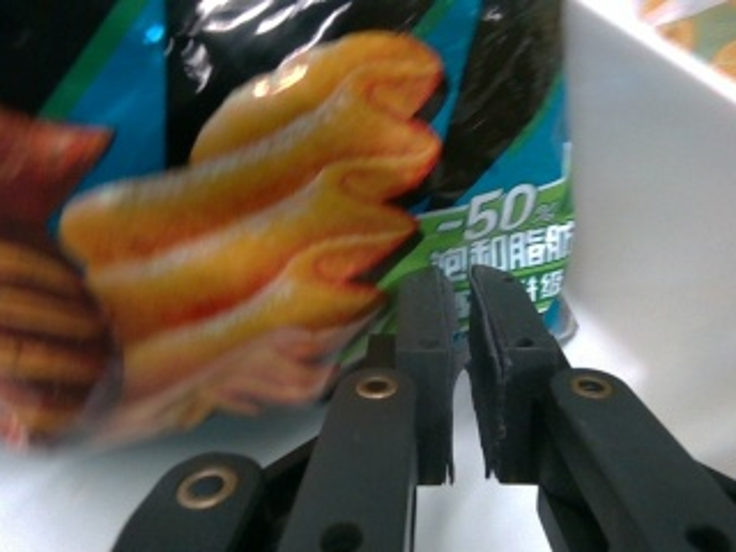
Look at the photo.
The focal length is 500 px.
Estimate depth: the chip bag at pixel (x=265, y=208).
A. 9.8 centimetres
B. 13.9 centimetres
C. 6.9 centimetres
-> A
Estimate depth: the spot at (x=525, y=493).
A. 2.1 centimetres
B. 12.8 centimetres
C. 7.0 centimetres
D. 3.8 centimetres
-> B
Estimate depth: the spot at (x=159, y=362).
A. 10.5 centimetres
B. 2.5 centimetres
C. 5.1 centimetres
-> A
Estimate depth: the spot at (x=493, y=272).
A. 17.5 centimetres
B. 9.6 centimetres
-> B
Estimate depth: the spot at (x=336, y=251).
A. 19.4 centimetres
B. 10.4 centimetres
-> B
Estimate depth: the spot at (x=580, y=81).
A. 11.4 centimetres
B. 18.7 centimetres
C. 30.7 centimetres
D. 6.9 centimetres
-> A
